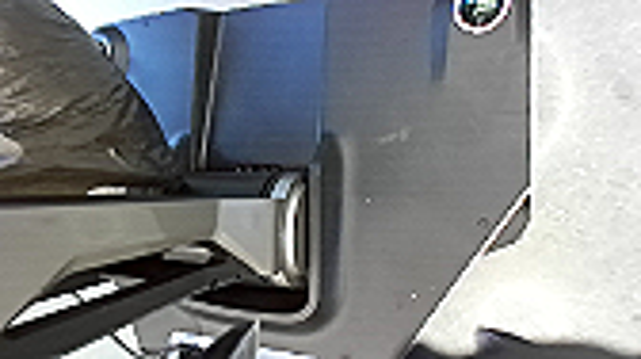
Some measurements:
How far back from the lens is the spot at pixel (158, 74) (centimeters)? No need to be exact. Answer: 54
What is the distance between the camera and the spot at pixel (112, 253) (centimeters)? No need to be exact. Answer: 20
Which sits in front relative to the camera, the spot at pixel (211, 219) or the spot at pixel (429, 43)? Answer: spot at pixel (211, 219)
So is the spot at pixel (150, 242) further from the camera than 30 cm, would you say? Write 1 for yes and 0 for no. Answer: 0
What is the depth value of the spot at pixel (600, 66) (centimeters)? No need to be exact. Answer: 56
